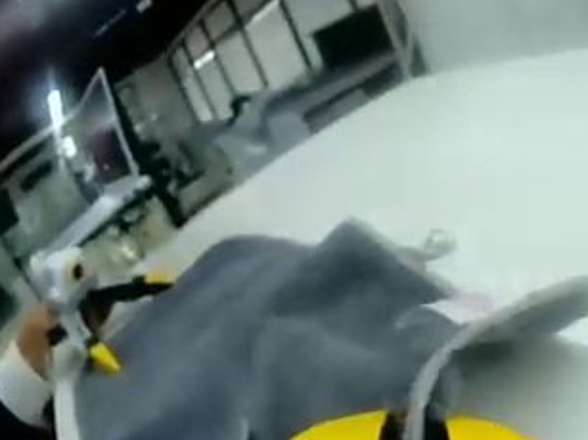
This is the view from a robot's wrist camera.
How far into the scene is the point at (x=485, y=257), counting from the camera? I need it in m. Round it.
0.30m
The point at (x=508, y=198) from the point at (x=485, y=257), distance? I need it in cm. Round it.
10cm
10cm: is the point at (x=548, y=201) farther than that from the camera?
yep
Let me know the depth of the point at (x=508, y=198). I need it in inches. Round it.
14in
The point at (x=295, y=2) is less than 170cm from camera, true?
nope
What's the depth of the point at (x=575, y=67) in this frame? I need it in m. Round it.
0.63m
